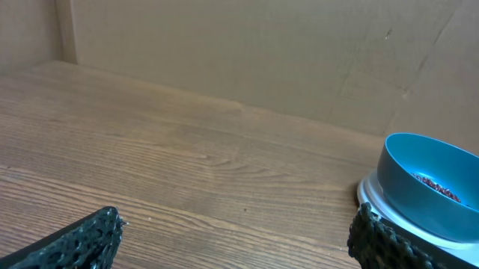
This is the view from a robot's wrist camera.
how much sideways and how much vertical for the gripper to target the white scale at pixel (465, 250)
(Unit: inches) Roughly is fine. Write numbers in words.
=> right: eleven inches, down: seven inches
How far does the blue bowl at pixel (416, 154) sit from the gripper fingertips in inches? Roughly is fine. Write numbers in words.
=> sixteen inches
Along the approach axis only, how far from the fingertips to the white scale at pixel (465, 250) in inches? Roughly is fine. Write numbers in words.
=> five inches
